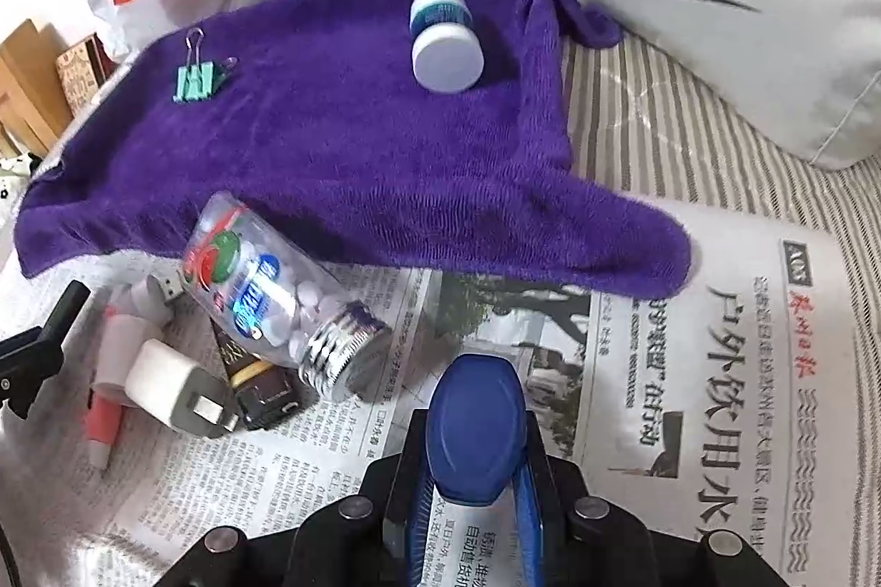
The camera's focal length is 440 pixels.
Question: Find the true width of the blue oval lid at [478, 411]. Use millimetres. Roughly is fine. Spell it out.
Answer: twenty-two millimetres

Question: Please, the length of the blue oval lid at [478, 411]? Use millimetres. Roughly is fine. Spell it out.
Answer: thirty-six millimetres

Question: Find the depth of the newspaper at [708, 407]. Use millimetres. Roughly is fine. Spell it out.
Answer: one hundred thirty millimetres

Question: I want to know how far the blue oval lid at [478, 411] is from the newspaper at [708, 407]. Use millimetres. Roughly is fine. Spell it out.
Answer: eighty-six millimetres

